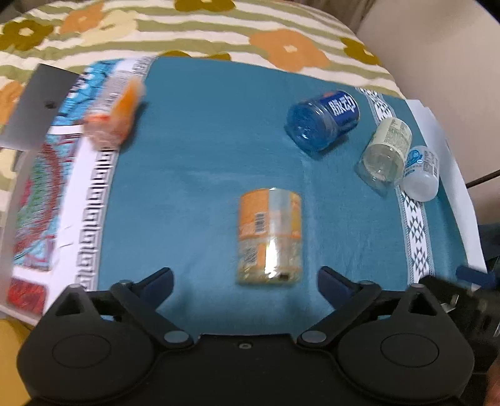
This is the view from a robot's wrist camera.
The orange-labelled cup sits 18.5 centimetres from the camera.
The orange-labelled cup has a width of 5.5 centimetres.
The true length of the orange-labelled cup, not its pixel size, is 8.0 centimetres.
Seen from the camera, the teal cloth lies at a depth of 26.0 centimetres.
